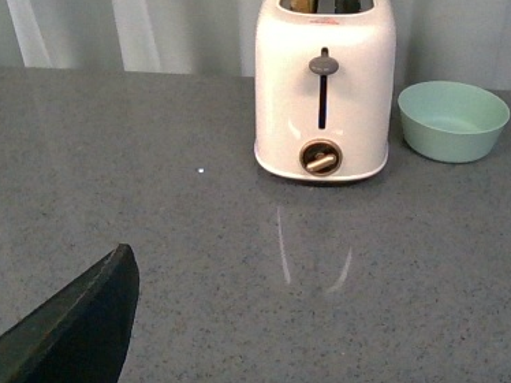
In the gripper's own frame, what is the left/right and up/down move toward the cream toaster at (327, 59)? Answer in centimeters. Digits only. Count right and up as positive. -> 1.3, -8.7
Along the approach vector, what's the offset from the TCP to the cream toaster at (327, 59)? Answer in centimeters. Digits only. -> 34.5
